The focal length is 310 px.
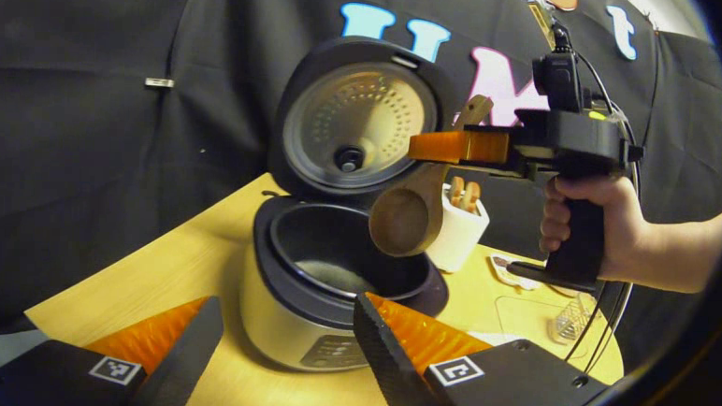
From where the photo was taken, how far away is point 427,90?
1.134 feet

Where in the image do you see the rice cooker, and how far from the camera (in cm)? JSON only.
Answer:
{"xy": [298, 327], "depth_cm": 24.3}

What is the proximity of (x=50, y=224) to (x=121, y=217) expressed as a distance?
10.95 inches

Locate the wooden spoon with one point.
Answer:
[406, 220]

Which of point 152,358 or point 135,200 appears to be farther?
point 135,200

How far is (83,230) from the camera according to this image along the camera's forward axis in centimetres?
57.0

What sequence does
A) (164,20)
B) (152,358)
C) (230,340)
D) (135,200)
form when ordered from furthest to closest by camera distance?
1. (135,200)
2. (164,20)
3. (230,340)
4. (152,358)

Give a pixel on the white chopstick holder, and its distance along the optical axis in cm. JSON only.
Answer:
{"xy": [459, 234], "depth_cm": 63.1}

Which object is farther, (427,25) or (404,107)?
(427,25)

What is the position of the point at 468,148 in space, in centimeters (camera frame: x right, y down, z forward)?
(8.9, -4.6, 22.9)

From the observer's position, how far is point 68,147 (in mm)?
442

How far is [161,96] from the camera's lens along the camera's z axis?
70.9cm

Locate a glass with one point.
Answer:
(570, 318)

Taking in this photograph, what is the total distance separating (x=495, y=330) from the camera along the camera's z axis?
0.510 metres

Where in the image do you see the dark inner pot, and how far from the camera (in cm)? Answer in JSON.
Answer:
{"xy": [336, 271], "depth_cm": 46.2}

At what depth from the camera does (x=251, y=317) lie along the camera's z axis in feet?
0.932

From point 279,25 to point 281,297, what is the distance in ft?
2.752

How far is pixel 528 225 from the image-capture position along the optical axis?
0.945 meters

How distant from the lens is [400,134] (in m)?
0.406

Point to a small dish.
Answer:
(504,274)

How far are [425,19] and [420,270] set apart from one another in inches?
31.03

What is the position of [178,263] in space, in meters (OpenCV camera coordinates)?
(-0.271, 0.116, 0.388)

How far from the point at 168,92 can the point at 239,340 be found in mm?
828
